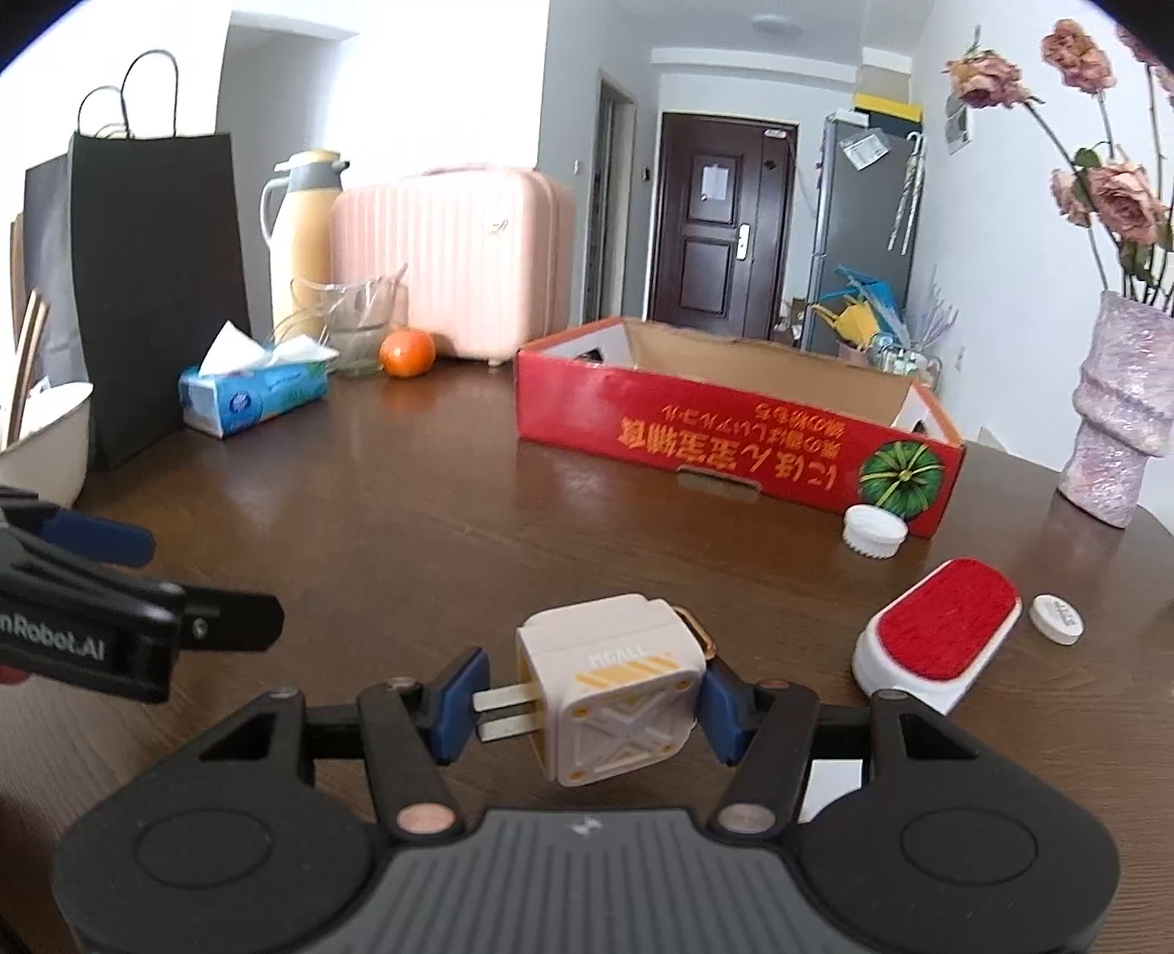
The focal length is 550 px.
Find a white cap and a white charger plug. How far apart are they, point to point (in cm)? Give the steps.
White cap: pixel (872, 531), depth ≈ 29.8 cm
White charger plug: pixel (611, 693), depth ≈ 11.2 cm
Gap in the image plane ≈ 16.9 cm
Depth gap = 29.8 − 11.2 = 18.6 cm
Distance = √(gap in the image plane² + depth gap²) = √(16.9² + 18.6²) = 25.1 cm
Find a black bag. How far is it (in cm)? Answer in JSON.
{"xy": [158, 294], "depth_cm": 36.8}
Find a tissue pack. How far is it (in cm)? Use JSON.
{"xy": [254, 396], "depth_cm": 41.9}
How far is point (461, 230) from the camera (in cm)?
53.0
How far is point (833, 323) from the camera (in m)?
2.401
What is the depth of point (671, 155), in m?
3.836
